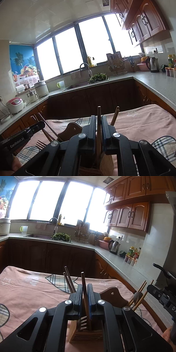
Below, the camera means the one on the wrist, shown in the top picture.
Between point (120, 143) and point (150, 56), how far is it? [feet] 6.0
How far is point (19, 97) from me, looking through this camera? [feet] 4.5
In the actual world, point (66, 28) is how far from point (67, 42)? [feet] 1.3
